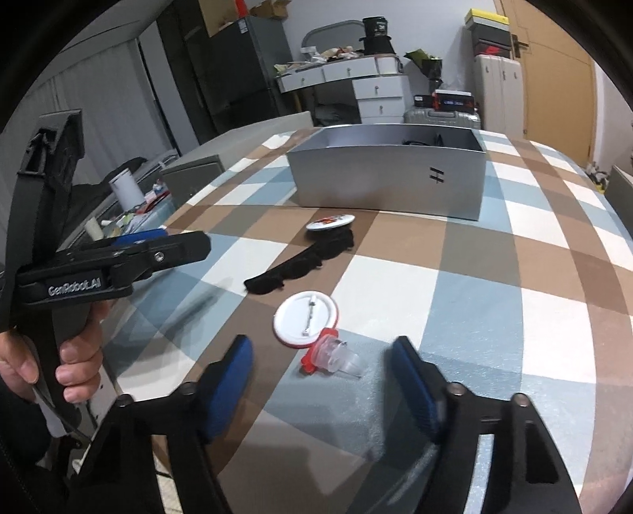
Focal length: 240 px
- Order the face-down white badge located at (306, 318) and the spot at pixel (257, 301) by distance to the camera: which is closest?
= face-down white badge located at (306, 318)
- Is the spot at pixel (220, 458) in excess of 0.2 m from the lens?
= No
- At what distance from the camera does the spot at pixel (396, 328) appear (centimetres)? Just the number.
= 13.3
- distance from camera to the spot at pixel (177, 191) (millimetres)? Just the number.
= 664
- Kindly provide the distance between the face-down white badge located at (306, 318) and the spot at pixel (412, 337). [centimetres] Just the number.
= 6.5
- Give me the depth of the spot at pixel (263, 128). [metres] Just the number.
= 0.536
